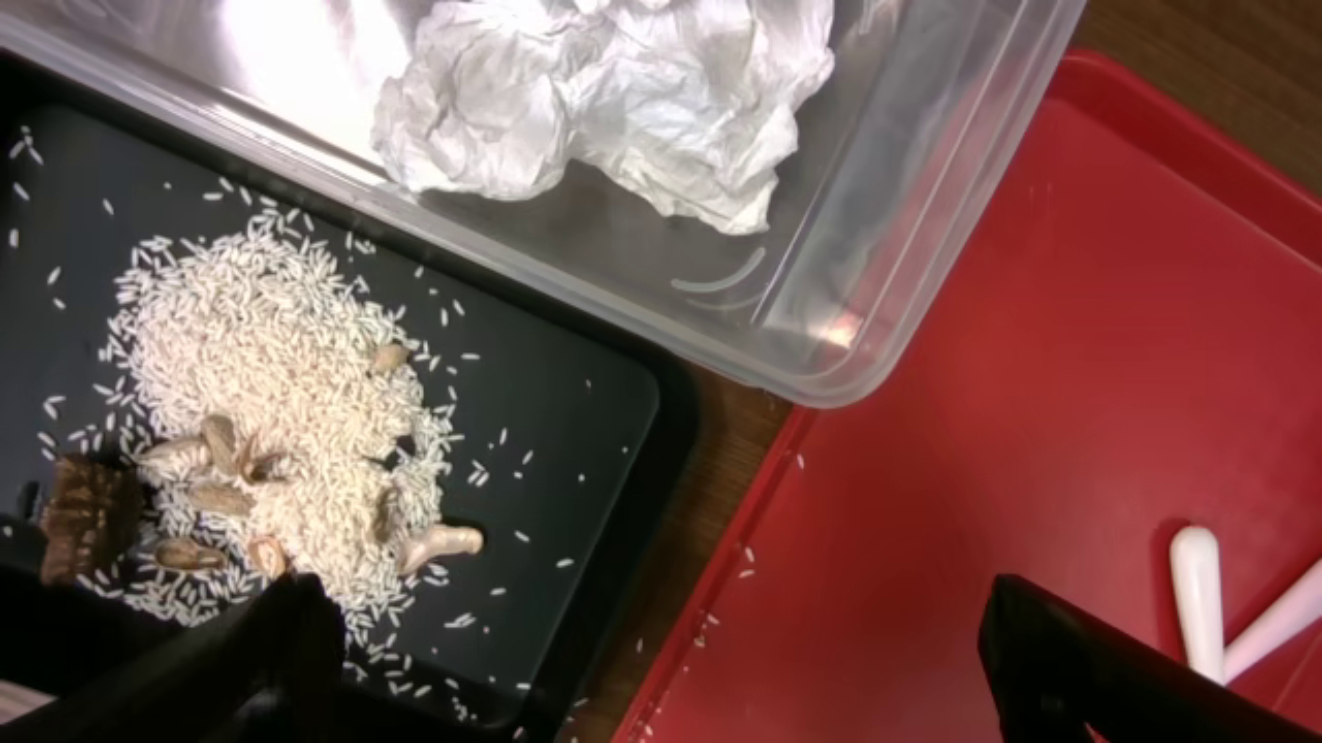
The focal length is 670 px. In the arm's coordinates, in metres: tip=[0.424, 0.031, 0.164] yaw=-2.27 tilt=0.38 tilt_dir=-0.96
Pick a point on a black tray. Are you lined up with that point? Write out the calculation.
Black tray: at (571, 384)
Spot straight below the gripper: (615, 420)
Error right in the picture: about -0.017 m
Error up in the picture: about 0.014 m
Picture right, in the arm's axes = (cos(yaw), sin(yaw)) = (cos(-2.27), sin(-2.27)) = (-0.644, -0.765)
Picture up, in the arm's axes = (-sin(yaw), cos(yaw)) = (0.765, -0.644)
Move = error right * picture right + error up * picture up = -0.017 * (-0.644, -0.765) + 0.014 * (0.765, -0.644) = (0.022, 0.004) m
New position = tip + move = (0.424, 0.031) + (0.022, 0.004) = (0.446, 0.035) m
Distance to move = sqrt(0.022^2 + 0.004^2) = 0.022 m
Lined up (within 0.02 m)? 0.022 >= 0.02, so no
